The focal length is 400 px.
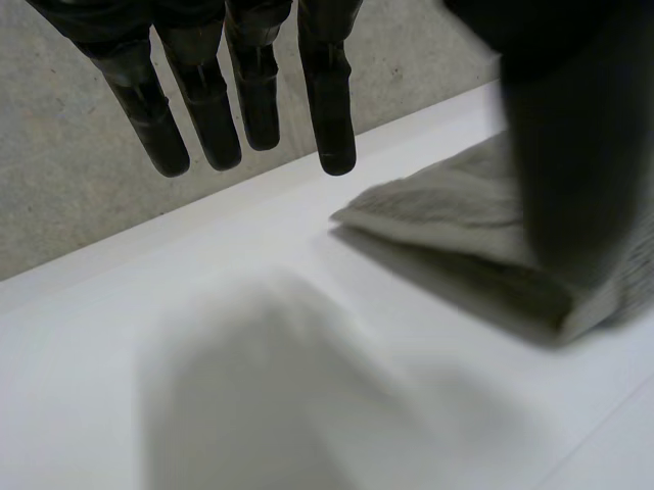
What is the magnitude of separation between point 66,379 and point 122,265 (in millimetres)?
177

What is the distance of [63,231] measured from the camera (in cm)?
50.6

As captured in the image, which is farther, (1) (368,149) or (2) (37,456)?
(1) (368,149)

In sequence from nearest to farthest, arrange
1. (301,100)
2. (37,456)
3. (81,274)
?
(37,456) → (81,274) → (301,100)

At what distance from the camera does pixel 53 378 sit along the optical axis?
0.28m

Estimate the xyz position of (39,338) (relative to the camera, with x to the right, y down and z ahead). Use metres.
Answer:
(-0.235, 0.073, 0.324)

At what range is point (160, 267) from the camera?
15.70 inches

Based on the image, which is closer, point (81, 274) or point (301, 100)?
point (81, 274)

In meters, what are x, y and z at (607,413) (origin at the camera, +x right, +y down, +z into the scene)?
(0.125, 0.074, 0.178)

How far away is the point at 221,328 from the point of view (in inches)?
11.41

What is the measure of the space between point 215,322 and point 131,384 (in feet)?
0.22

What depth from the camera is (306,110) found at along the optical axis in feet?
2.04

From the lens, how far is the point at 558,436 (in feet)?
0.57

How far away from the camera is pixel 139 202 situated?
0.54 m

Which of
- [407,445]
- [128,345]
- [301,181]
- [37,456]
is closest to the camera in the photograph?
[407,445]

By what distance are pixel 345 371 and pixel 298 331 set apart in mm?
50

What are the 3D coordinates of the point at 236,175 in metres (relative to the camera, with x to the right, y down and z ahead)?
(-0.135, -0.109, 0.593)

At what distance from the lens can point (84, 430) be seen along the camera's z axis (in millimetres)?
230

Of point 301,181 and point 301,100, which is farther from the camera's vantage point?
point 301,100

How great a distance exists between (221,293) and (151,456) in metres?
0.14

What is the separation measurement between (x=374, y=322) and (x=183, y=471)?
135 millimetres

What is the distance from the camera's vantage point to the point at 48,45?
45.6cm

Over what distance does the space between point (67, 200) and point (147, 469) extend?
16.54 inches
